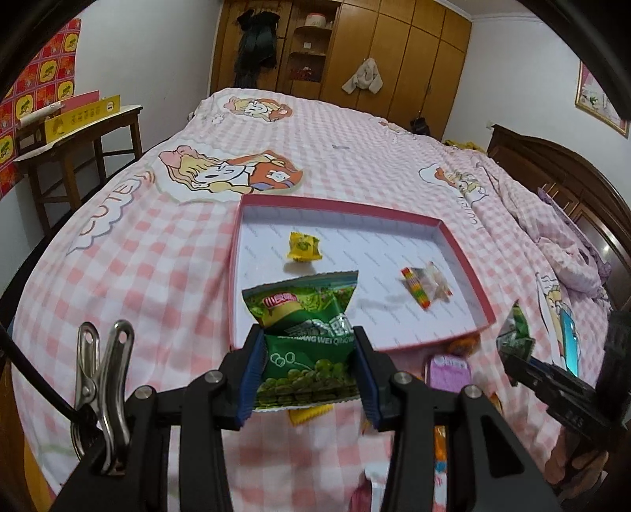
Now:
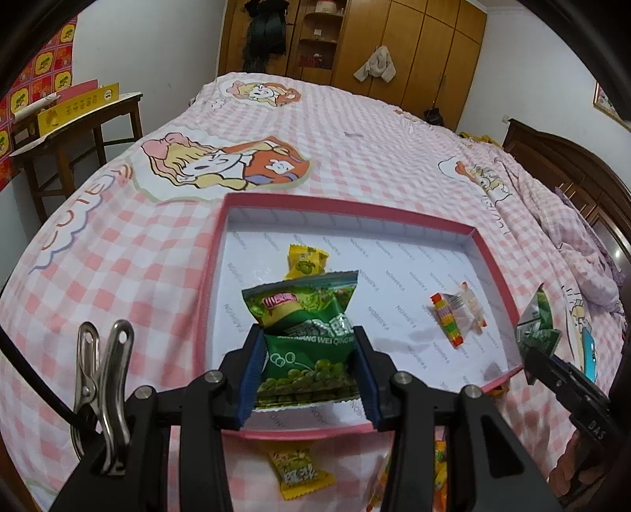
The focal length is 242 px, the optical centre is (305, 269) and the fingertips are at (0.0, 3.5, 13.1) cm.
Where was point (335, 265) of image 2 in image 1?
[325, 248]
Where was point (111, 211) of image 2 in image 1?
[141, 207]
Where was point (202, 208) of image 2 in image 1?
[219, 207]
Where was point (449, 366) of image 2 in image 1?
[420, 323]
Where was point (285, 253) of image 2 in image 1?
[287, 239]
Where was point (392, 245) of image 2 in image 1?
[370, 234]
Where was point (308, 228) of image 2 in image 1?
[303, 222]
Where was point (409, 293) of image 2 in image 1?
[384, 268]
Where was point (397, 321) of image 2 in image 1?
[375, 287]
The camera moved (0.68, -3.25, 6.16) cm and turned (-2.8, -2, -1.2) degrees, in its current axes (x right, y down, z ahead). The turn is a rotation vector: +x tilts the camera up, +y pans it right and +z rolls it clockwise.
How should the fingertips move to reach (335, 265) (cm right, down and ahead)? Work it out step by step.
Same point in image 1: (325, 248)
Lens distortion: small
Corrected for the turn = (325, 248) rotated by (2.8, 2, 1.2) degrees = (334, 236)
Disparity in y = 236 - 265 = -29 px
Pixels from centre = 236 - 269 = -33 px
Depth = (focal length · move down - pixels from centre · move ahead) / disparity = (242 · (-3.25) - (-33) · 6.16) / (-29) = (-786.5 - (-203.28)) / (-29) = -583.22 / (-29) = 20.1 cm
Right of the camera = (x - centre x) · depth / focal length = (335 - 305) · 20.1 / 242 = 2.5 cm
Down from the camera = (y - centre y) · depth / focal length = (265 - 269) · 20.1 / 242 = -0.3 cm
Offset = (right, down, depth) - fingertips = (2.5, -0.3, 20.1) - (0.0, 3.5, 13.1) = (2.5, -3.8, 7.0) cm
Between the fingers? no
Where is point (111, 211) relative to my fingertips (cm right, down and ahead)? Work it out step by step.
Same point in image 1: (141, 207)
Lens distortion: too large to triangulate
Depth by eye ≈ 18.5 cm
Right of the camera ≈ -20.1 cm
Down from the camera ≈ -6.0 cm
Offset = (right, down, depth) - fingertips = (-20.1, -6.0, 18.5) - (0.0, 3.5, 13.1) = (-20.1, -9.5, 5.4) cm
Between the fingers? no
